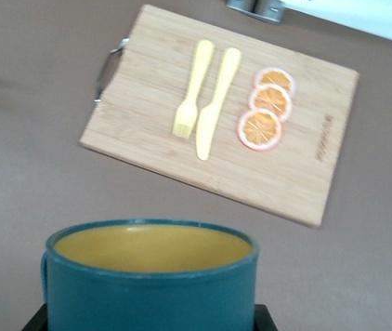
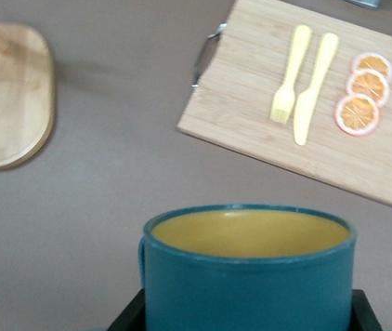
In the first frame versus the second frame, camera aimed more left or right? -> Right
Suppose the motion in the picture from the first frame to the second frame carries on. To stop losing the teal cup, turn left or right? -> Right
